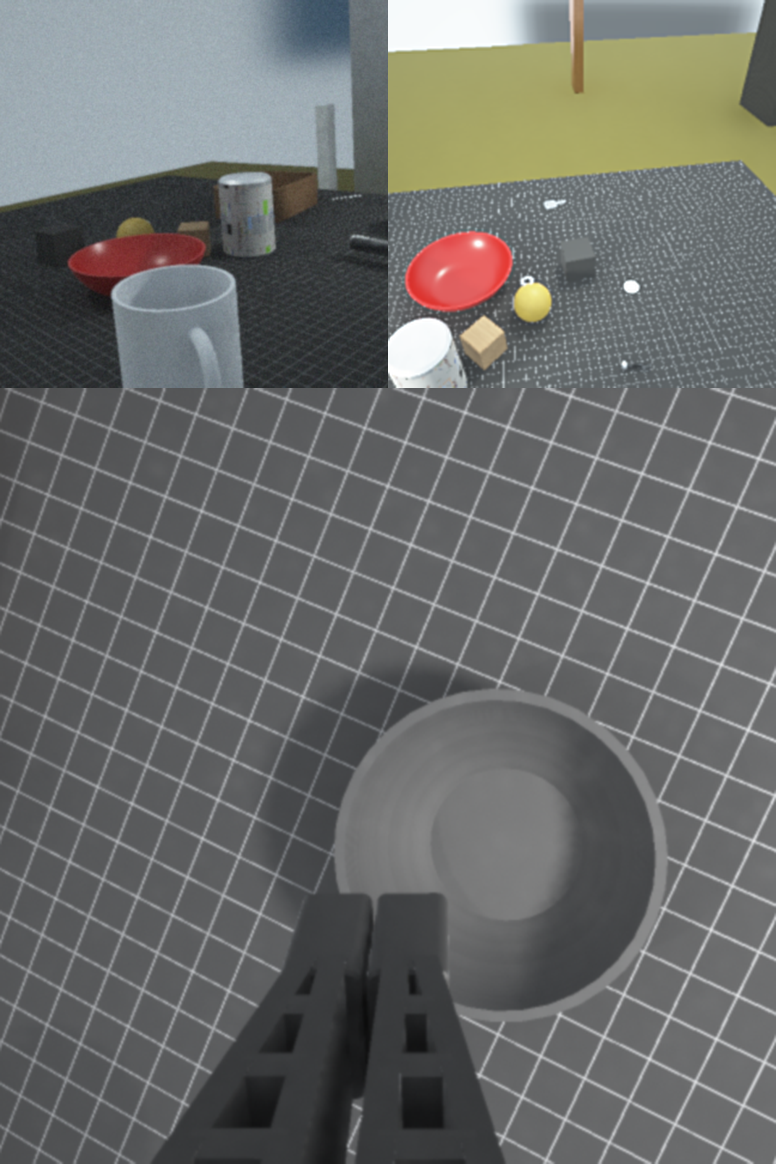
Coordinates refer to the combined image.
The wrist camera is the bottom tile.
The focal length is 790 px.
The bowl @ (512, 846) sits 24.3 cm from the camera.
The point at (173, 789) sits 27.6 cm from the camera.
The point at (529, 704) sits 21.2 cm from the camera.
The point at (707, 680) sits 23.1 cm from the camera.
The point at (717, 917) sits 23.2 cm from the camera.
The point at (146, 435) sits 27.5 cm from the camera.
